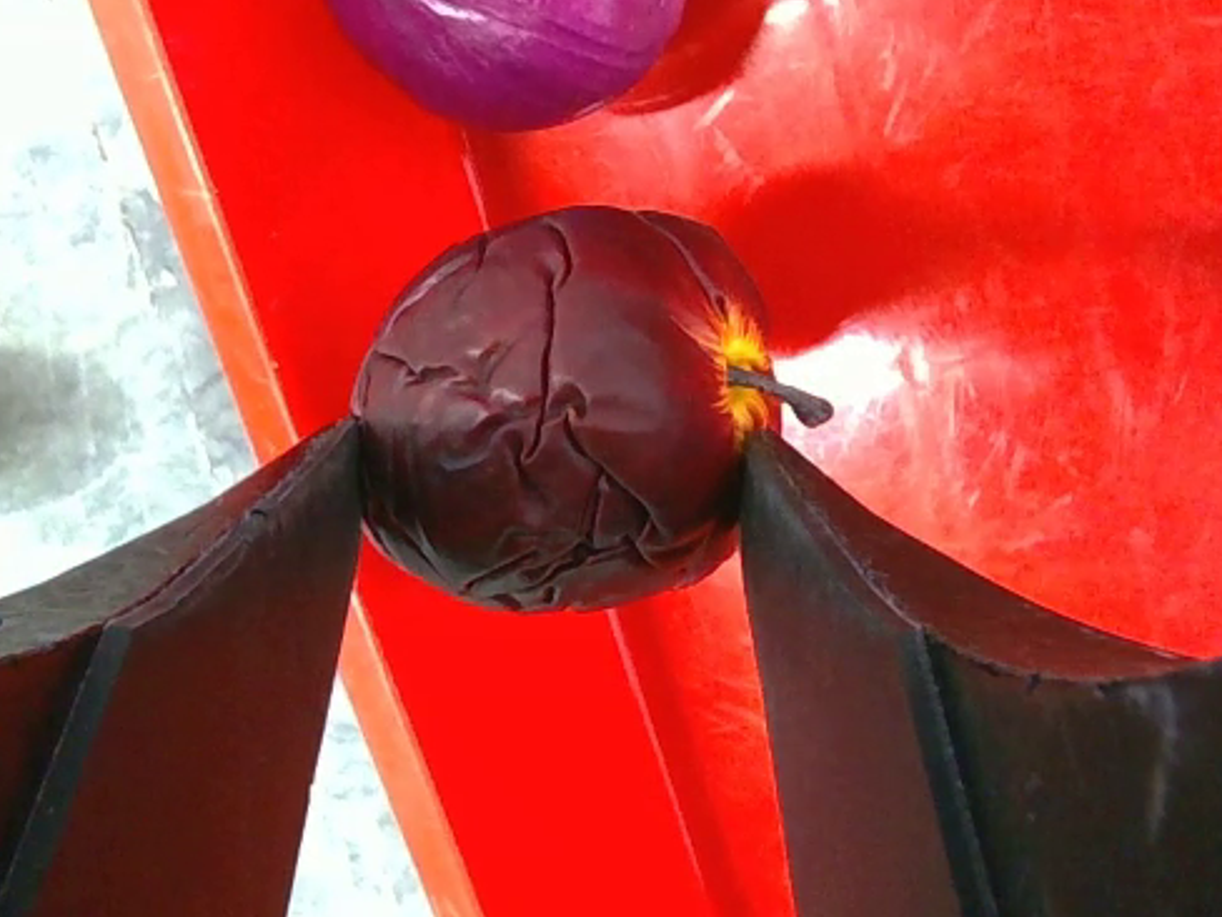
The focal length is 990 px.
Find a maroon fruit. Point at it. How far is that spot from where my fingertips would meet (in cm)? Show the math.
Where the fingertips would meet: pixel (547, 453), depth ~ 14.9 cm
Maroon fruit: pixel (559, 392), depth ~ 12.4 cm
Ahead = object depth - fingertip depth = 12.4 - 14.9 = -2.5 cm
Right of the fingertips ~ 0.2 cm
Down from the fingertips ~ -1.1 cm
Distance = sqrt(ahead**2 + right**2 + down**2) = sqrt((-2.5)**2 + 0.2**2 + (-1.1)**2) = 2.7 cm
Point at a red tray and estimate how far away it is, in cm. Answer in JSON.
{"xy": [1027, 149], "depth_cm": 18.2}
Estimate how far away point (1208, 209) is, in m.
0.17
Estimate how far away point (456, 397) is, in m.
0.13
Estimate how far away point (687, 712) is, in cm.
25.1
